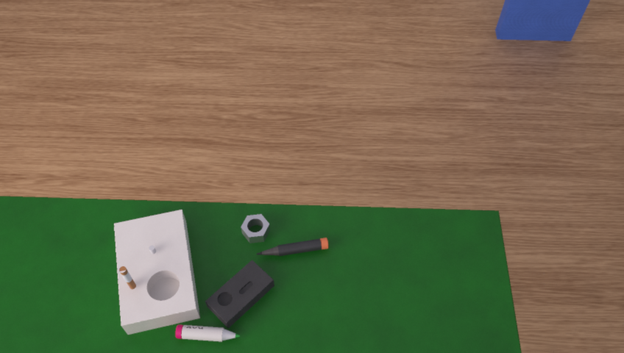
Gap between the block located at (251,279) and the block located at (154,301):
0.012 m
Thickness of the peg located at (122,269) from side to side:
0.010 m
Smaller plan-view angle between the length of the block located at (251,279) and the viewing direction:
44°
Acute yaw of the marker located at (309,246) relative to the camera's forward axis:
80°
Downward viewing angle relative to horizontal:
56°
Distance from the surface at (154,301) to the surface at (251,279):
0.138 m
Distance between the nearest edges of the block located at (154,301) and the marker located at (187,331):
0.007 m
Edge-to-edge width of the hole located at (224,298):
0.022 m
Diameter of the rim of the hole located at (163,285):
0.046 m
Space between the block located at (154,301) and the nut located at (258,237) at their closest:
0.083 m
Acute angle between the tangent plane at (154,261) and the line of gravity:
90°
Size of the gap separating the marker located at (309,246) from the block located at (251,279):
0.016 m
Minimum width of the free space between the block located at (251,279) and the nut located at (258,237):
0.039 m
